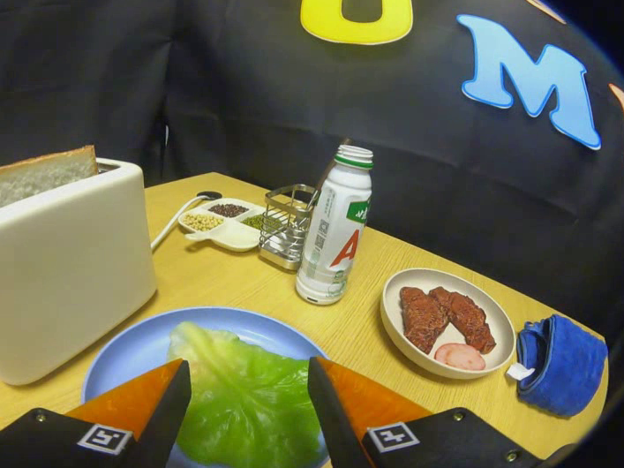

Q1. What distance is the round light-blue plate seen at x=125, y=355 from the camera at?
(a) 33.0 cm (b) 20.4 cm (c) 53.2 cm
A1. (b) 20.4 cm

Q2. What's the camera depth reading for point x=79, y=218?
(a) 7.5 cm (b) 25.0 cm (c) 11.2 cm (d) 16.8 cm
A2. (d) 16.8 cm

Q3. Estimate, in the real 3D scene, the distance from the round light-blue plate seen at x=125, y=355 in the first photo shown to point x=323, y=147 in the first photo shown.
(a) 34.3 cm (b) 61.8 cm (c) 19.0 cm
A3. (b) 61.8 cm

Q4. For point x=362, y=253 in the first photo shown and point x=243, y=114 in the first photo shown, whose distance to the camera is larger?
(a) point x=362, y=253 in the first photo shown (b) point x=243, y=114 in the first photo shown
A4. (b) point x=243, y=114 in the first photo shown

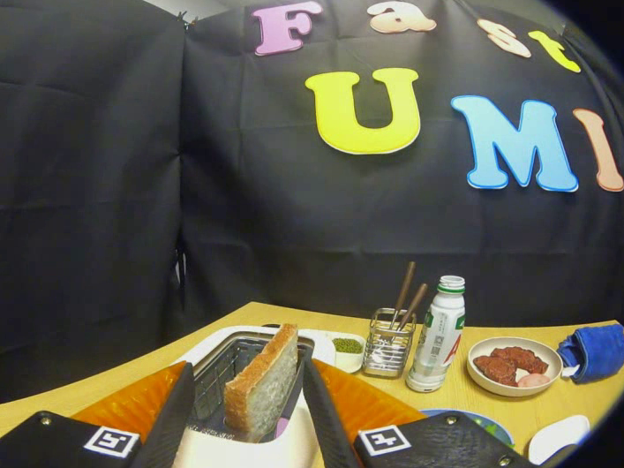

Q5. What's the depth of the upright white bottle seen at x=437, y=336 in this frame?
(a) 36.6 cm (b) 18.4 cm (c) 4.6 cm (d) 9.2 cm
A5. (a) 36.6 cm

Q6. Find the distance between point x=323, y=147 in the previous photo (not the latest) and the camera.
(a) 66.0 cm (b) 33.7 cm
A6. (a) 66.0 cm

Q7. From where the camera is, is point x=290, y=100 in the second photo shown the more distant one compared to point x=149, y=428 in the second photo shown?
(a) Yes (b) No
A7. (a) Yes

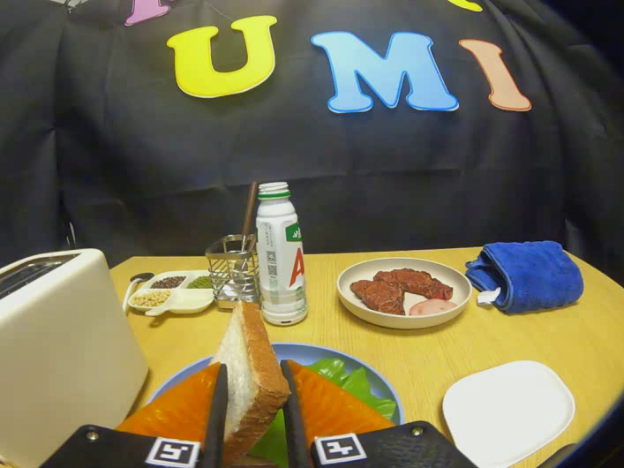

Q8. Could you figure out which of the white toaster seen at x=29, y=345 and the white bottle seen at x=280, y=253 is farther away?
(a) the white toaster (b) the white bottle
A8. (b) the white bottle

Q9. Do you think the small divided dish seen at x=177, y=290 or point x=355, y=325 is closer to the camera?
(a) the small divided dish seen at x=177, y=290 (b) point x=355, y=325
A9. (b) point x=355, y=325

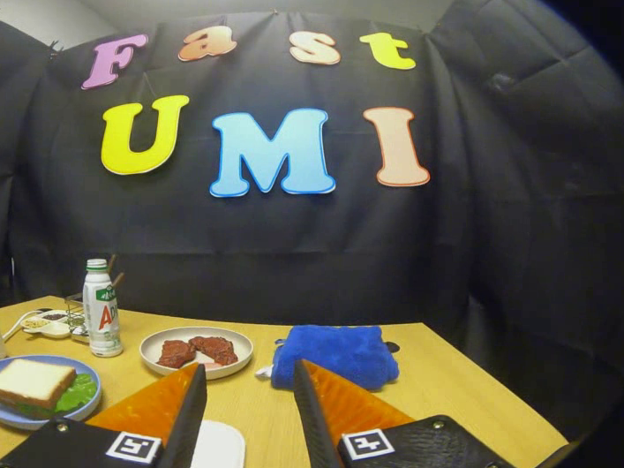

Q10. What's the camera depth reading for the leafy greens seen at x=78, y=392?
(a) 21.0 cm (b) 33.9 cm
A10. (a) 21.0 cm

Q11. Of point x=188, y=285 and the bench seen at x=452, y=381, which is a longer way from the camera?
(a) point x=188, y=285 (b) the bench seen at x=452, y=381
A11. (a) point x=188, y=285

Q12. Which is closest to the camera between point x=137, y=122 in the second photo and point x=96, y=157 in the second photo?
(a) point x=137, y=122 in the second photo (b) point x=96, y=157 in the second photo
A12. (b) point x=96, y=157 in the second photo

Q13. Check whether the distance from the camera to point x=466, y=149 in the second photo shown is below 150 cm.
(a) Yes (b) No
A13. (a) Yes

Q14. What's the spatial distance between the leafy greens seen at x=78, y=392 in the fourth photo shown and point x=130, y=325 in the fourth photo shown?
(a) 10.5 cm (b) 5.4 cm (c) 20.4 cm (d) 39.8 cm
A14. (d) 39.8 cm

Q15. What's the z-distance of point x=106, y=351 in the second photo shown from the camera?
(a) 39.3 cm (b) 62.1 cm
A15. (b) 62.1 cm

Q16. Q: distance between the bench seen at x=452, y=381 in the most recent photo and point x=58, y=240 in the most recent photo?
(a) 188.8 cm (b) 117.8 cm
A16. (b) 117.8 cm

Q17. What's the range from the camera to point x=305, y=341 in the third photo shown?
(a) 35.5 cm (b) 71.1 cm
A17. (a) 35.5 cm

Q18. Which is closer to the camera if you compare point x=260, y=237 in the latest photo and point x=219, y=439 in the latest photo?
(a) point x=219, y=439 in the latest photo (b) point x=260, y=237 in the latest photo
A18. (a) point x=219, y=439 in the latest photo

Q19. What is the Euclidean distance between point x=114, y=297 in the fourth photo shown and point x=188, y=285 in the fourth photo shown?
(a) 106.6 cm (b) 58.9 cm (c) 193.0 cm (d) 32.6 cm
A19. (d) 32.6 cm

